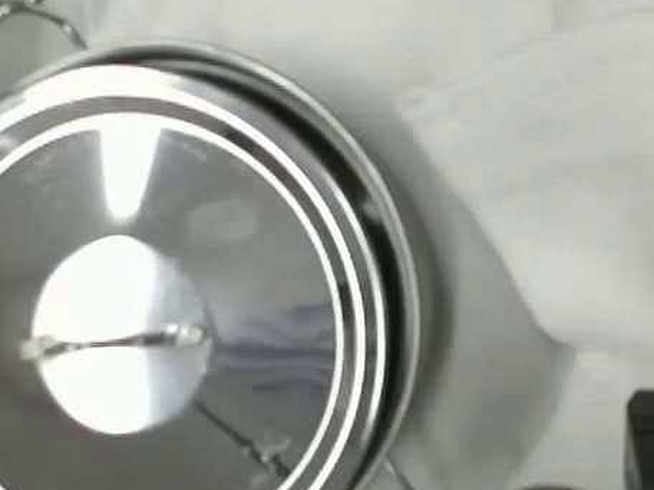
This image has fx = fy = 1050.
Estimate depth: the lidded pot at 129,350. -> The depth is 0.216 meters.
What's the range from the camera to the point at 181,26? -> Depth: 0.253 meters.
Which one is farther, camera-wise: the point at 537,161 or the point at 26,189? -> The point at 26,189 is the more distant one.
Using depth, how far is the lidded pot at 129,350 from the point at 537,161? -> approx 0.089 meters
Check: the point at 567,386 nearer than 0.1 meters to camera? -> No.
